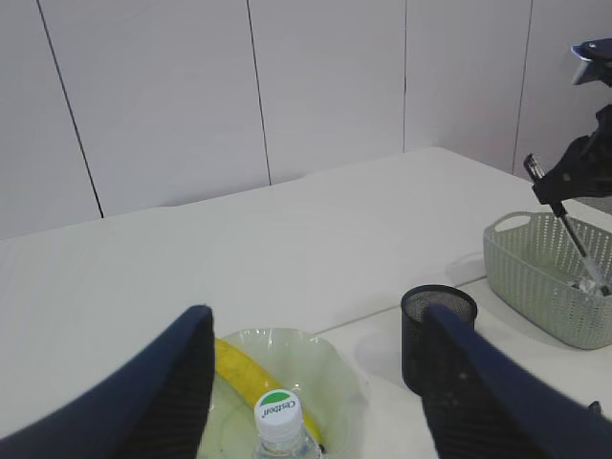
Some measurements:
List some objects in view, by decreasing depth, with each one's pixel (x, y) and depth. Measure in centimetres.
1. gray plastic basket: [531, 266], 59.7 cm
2. light green bowl: [308, 365], 55.7 cm
3. yellow banana: [241, 372], 53.6 cm
4. clear plastic bottle: [279, 422], 31.2 cm

